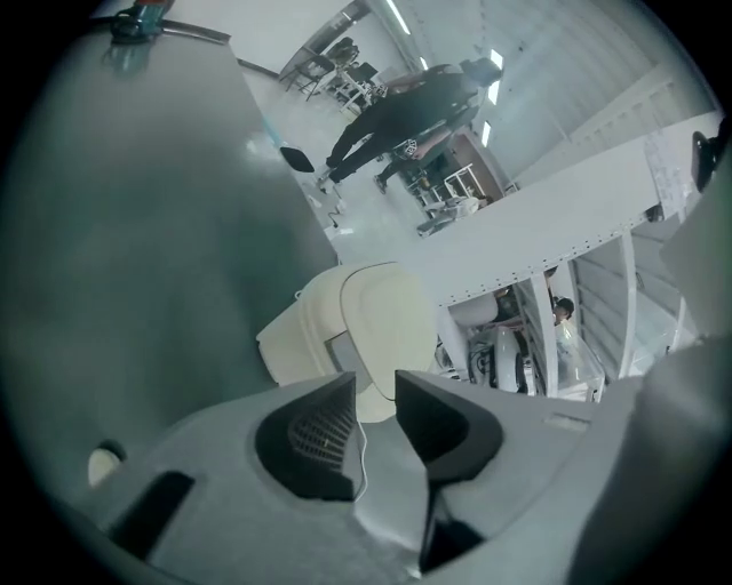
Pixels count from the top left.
Tell which is farther away: the spot at x=442, y=271 or the spot at x=344, y=213.
Answer: the spot at x=344, y=213
I'd like the distance from the camera to the spot at x=269, y=239.
Answer: about 19.5 inches
What is the depth value of the spot at x=462, y=351?
Answer: about 30.7 inches
Now find how far the spot at x=368, y=178 is from the spot at x=334, y=171.
Answer: about 45.6 inches
Work out whether the spot at x=498, y=229 or the spot at x=334, y=171 is the more distant one.
Answer: the spot at x=334, y=171
camera to the spot at x=368, y=178 distance pls
Answer: about 89.4 inches
How much distance lies between the spot at x=498, y=229 and the spot at x=442, y=271, point to point?
Answer: about 8.6 inches
